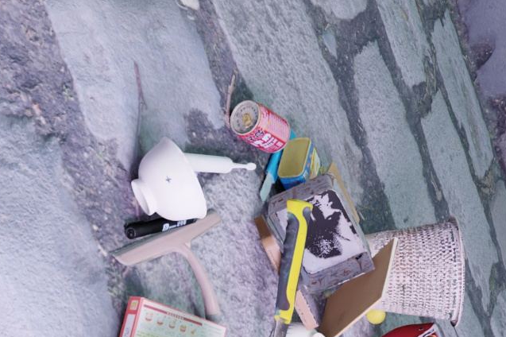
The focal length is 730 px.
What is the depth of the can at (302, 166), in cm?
132.1
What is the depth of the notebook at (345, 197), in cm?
141.3
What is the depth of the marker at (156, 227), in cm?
98.3
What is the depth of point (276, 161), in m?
1.296
